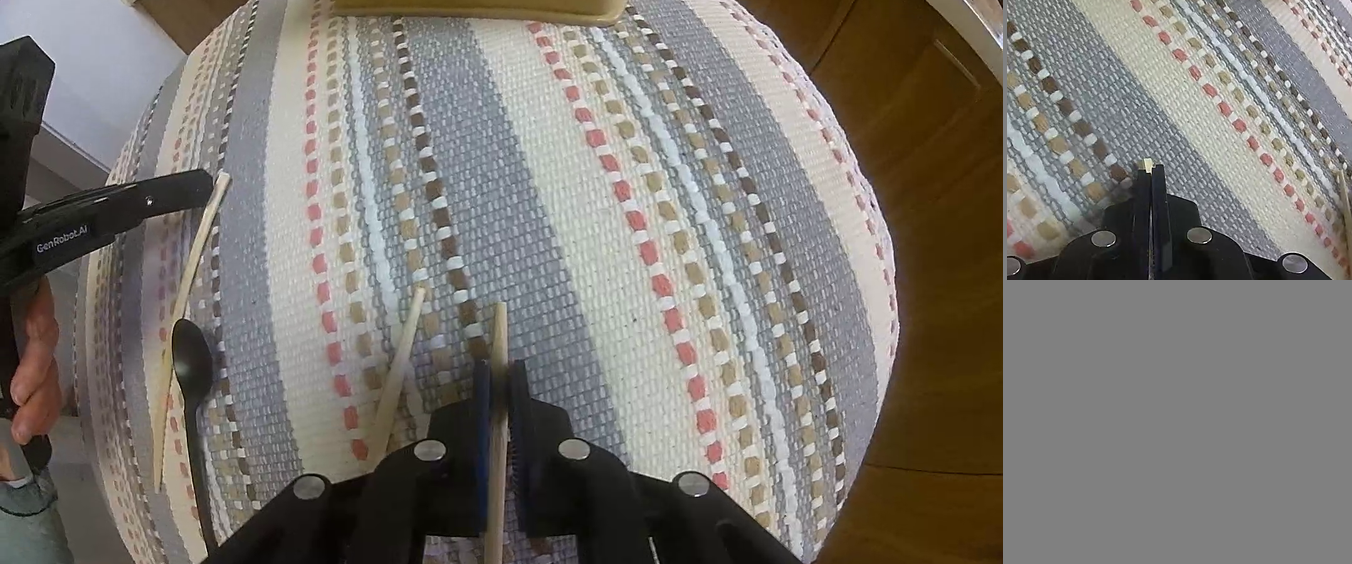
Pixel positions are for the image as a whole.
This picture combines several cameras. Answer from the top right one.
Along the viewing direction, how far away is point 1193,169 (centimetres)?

15.3 centimetres.

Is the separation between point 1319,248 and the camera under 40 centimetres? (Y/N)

Y.

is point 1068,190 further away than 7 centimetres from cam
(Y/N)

Y.

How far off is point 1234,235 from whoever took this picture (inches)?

6.0 inches.

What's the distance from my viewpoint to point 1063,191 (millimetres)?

125 millimetres.

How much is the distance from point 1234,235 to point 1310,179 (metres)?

0.069 metres.

